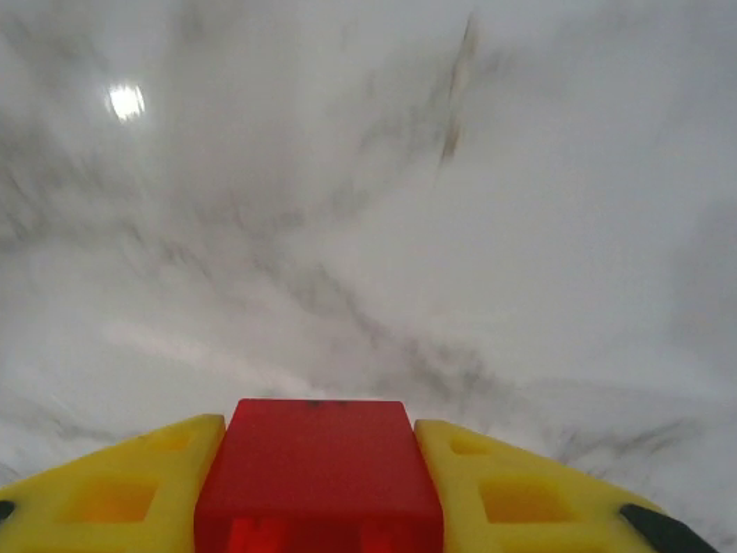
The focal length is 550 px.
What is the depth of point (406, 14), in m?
0.14
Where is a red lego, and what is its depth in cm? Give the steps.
Position in the image: (318, 484)
Opposite edges: (205, 484), (432, 484)
Apparent span = 432 - 205 = 227 px
True span ≈ 3.1 cm
Depth = focal length × true span / apparent span = 550 × 3.1 / 227 = 7.5 cm
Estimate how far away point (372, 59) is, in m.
0.14
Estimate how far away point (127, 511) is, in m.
0.07
